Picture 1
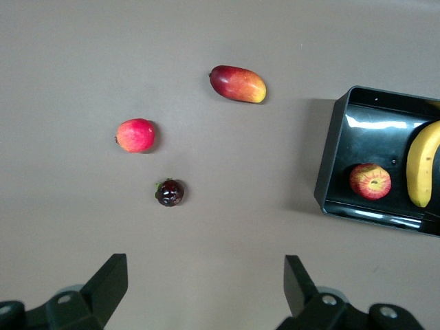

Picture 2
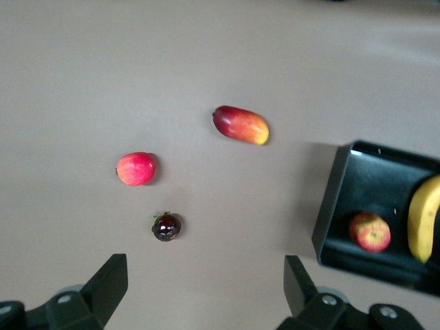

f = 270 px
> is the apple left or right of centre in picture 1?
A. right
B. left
A. right
